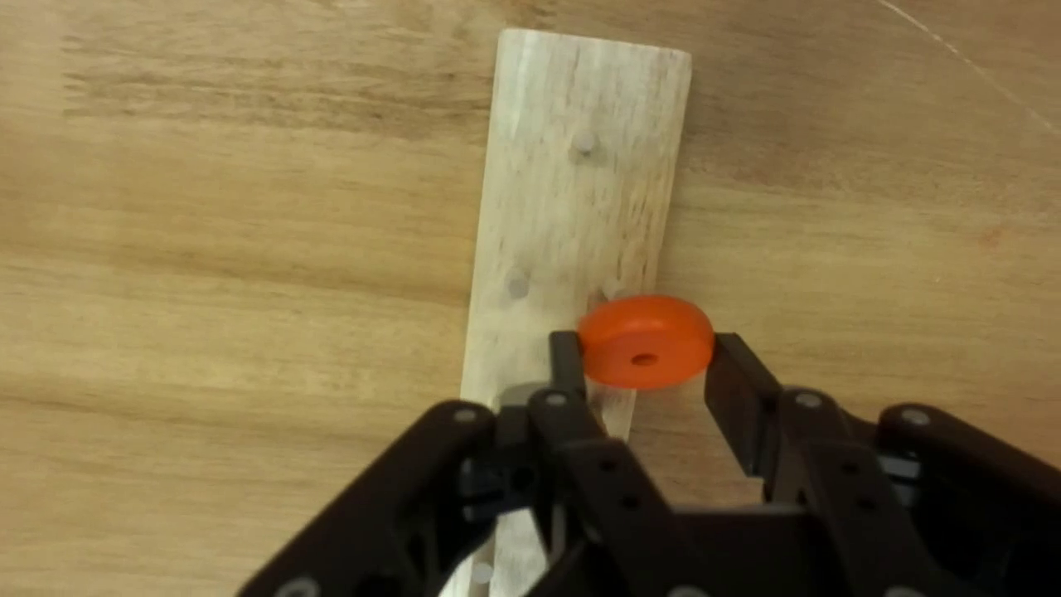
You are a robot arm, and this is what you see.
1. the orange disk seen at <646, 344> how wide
3.3 cm
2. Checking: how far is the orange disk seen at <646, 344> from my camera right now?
15.3 cm
